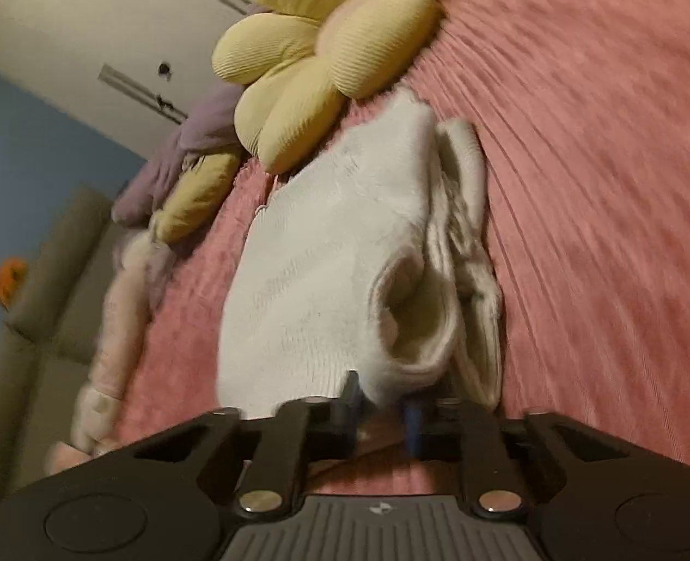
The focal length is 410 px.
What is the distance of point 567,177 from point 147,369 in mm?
869

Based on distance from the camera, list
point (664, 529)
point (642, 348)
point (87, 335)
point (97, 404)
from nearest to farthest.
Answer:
point (664, 529), point (642, 348), point (97, 404), point (87, 335)

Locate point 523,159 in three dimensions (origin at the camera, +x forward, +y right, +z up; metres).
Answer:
(0.190, 0.091, 0.064)

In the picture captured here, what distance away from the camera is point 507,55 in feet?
0.771

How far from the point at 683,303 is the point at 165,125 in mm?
2643

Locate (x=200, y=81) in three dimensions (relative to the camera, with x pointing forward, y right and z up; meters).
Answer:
(2.006, -0.836, 1.119)

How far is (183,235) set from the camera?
0.882 metres

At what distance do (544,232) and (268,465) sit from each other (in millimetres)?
148

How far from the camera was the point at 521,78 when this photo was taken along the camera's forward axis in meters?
0.216

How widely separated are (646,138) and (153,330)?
0.986 meters

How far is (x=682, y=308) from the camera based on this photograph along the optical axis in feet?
0.324

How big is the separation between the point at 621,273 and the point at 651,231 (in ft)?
0.067

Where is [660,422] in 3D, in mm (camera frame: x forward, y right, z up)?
(92, 97, -44)

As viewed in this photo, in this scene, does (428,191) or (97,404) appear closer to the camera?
(428,191)

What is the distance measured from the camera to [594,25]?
176 mm

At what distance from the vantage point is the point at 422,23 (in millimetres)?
350

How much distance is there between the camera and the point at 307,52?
59.1 cm

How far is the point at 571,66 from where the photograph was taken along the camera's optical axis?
0.184 m

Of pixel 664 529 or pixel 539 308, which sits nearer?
pixel 664 529

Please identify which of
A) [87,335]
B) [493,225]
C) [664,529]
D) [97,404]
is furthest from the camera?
[87,335]

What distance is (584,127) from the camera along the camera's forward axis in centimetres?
16.2

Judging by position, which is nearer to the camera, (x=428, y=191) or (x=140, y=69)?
(x=428, y=191)

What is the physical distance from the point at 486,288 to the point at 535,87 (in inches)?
5.25
